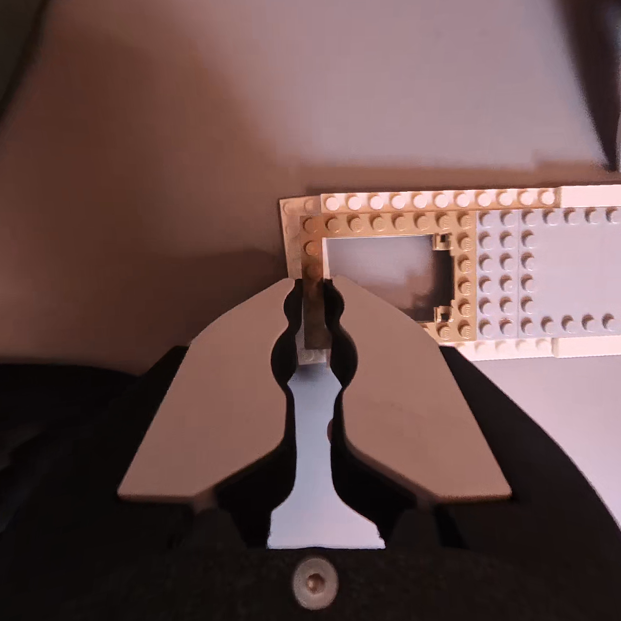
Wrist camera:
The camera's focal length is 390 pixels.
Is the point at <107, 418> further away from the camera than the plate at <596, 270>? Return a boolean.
false
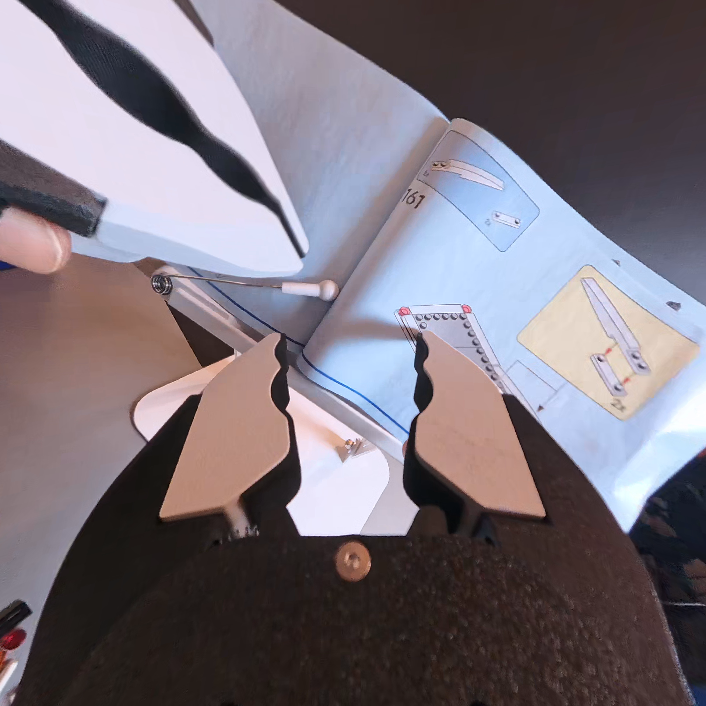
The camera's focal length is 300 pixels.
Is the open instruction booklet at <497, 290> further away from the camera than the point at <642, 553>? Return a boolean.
false
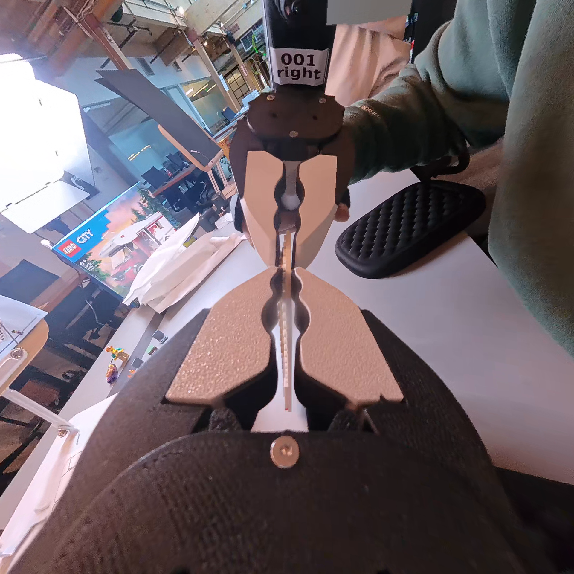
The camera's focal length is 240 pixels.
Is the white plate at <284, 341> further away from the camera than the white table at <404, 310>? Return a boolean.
false
